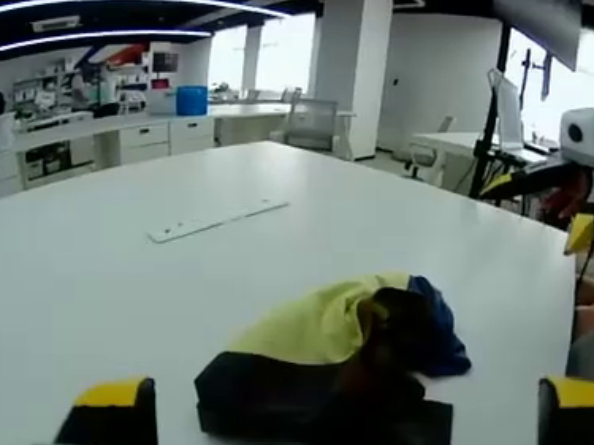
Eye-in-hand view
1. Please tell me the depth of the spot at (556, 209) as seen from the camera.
About 313 mm
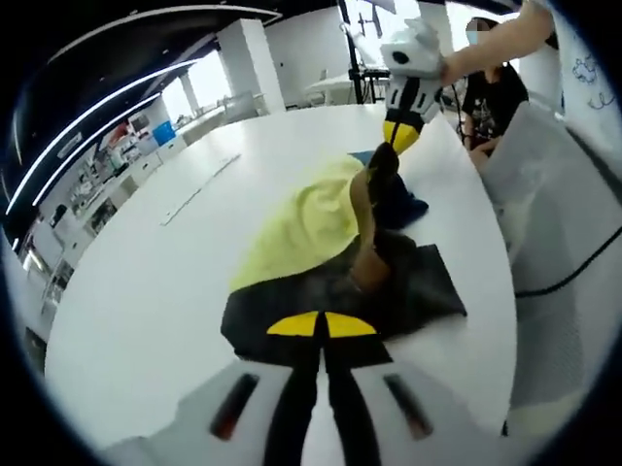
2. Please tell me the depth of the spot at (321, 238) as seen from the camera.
About 179 mm
